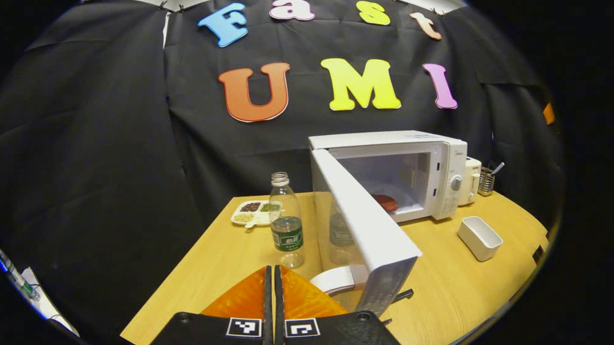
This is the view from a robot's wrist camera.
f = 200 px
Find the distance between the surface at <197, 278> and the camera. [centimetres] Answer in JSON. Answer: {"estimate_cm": 30.9}
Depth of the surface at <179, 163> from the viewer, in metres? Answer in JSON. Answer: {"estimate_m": 0.696}
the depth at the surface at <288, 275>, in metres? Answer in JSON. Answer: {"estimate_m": 0.121}
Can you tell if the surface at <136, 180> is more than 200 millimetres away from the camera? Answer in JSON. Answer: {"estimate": true}
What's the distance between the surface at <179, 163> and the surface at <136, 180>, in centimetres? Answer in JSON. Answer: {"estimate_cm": 21.5}
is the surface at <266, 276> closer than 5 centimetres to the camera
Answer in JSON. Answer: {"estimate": false}
